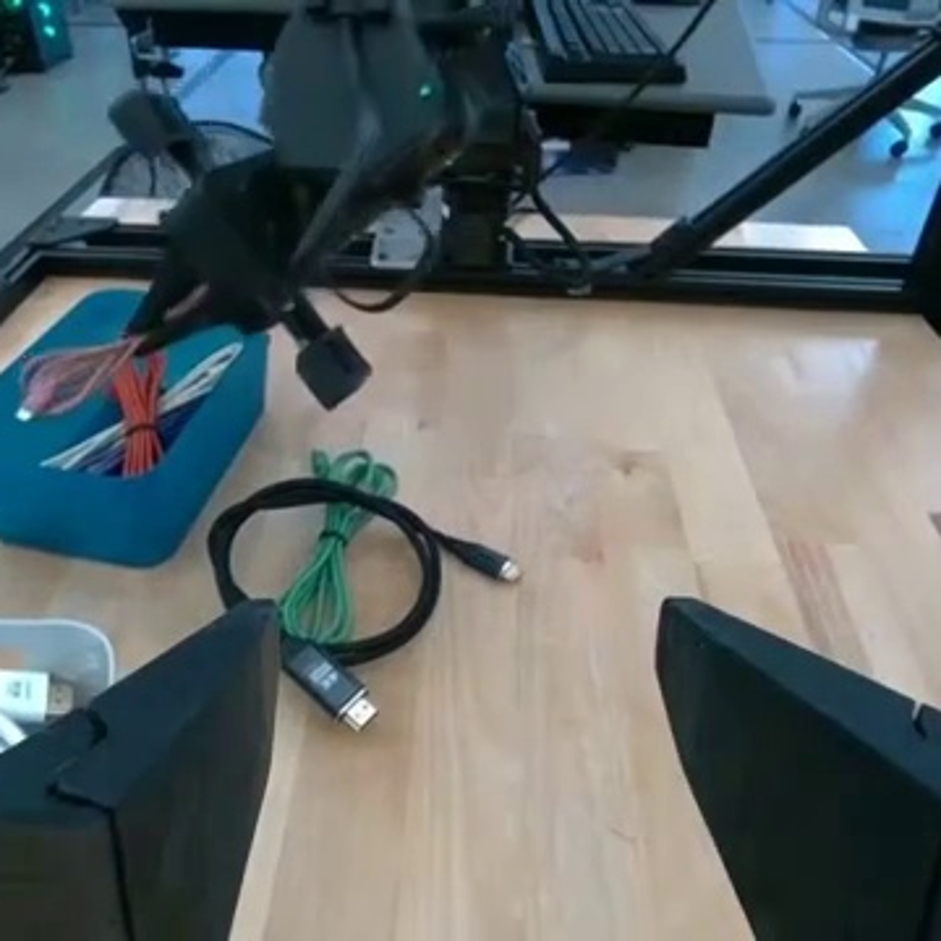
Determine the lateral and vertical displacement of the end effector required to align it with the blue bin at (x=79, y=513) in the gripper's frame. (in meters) Move 0.164m left and 0.105m down.
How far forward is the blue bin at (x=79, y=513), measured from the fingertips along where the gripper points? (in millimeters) Still 294mm.
